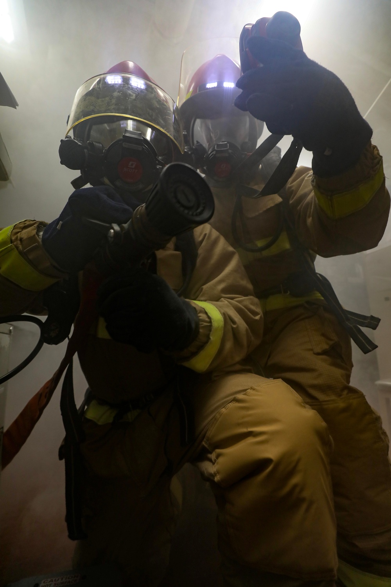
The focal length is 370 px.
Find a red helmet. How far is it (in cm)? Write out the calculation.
Position in the image: (215, 88)
Opposite edges: (185, 128), (232, 60)
Size in the image = sqrt((232 - 185)**2 + (128 - 60)**2) = 83 px
Actual size ~ 24.1 cm
Depth = focal length * actual size / size in the image = 370 * 24.1 / 83 = 107.4 cm
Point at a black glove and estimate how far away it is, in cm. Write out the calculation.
Position in the image: (304, 104)
Opposite edges: (248, 47), (358, 157)
Size in the image = sqrt((358 - 248)**2 + (157 - 47)**2) = 156 px
Actual size ~ 25.6 cm
Depth = focal length * actual size / size in the image = 370 * 25.6 / 156 = 60.7 cm
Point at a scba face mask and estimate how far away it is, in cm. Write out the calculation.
Position in the image: (122, 132)
Opposite edges: (71, 182), (164, 91)
Size in the image = sqrt((164 - 71)**2 + (182 - 91)**2) = 130 px
Actual size ~ 28.0 cm
Depth = focal length * actual size / size in the image = 370 * 28.0 / 130 = 79.7 cm
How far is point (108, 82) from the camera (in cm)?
84.0
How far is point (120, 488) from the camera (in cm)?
76.6
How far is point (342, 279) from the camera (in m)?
1.32
